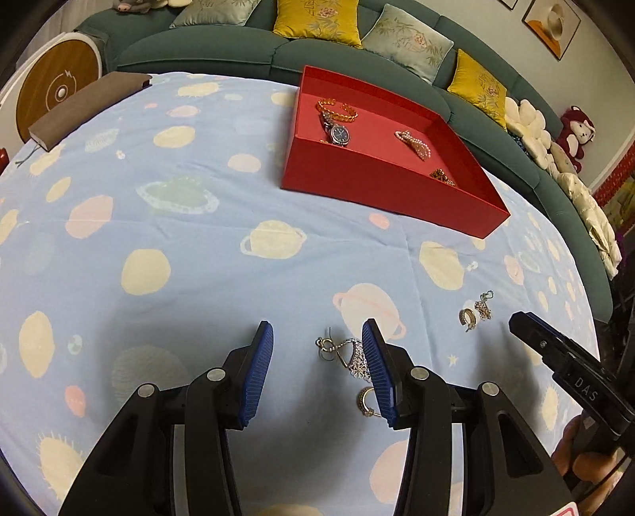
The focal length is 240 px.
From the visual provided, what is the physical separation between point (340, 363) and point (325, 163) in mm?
134

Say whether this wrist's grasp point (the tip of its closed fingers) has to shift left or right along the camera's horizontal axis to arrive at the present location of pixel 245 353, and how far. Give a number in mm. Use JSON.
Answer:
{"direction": "left", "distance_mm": 29}

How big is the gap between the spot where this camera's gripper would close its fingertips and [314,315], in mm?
14

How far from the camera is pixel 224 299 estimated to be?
0.131 metres

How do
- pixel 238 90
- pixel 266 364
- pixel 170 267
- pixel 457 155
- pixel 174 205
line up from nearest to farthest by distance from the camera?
pixel 266 364, pixel 170 267, pixel 174 205, pixel 238 90, pixel 457 155

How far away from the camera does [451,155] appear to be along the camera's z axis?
0.992 ft

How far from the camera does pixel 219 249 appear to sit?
0.146 metres

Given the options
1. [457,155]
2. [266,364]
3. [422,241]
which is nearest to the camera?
[266,364]

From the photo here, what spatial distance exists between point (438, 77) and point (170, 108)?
134.7 cm

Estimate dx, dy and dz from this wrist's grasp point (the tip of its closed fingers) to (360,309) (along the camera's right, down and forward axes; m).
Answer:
(0.027, -0.007, 0.024)

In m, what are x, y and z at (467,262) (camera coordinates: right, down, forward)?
(0.148, -0.004, 0.214)

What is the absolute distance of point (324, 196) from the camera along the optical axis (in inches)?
7.76

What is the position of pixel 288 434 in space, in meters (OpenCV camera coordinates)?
(-0.015, 0.086, 0.105)

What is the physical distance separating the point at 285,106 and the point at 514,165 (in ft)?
3.780

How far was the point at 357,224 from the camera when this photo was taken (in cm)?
19.1

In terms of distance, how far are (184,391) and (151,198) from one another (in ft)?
0.478

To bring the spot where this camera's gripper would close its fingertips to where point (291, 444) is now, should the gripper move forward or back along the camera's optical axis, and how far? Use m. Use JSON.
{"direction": "back", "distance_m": 0.029}

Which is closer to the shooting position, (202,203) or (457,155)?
(202,203)

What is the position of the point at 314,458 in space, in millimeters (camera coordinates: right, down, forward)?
(-2, 100, 101)

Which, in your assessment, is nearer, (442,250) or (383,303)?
(383,303)

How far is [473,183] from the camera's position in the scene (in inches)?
10.33

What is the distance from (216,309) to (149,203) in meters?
0.099

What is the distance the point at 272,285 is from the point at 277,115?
8.65 inches

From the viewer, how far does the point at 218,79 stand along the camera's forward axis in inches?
11.12

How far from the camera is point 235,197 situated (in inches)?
6.71

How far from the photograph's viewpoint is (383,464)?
10.5cm
